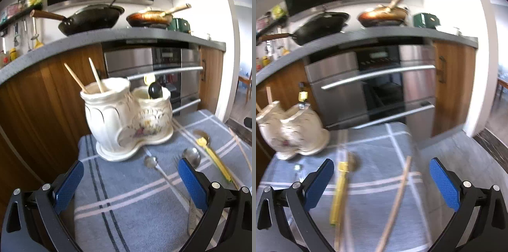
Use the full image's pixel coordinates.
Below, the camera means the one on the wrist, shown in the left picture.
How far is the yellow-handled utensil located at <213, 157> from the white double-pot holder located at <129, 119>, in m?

0.200

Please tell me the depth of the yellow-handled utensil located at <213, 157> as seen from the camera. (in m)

0.208

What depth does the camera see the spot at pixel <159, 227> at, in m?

0.131

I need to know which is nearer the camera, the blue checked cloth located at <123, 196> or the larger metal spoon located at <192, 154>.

blue checked cloth

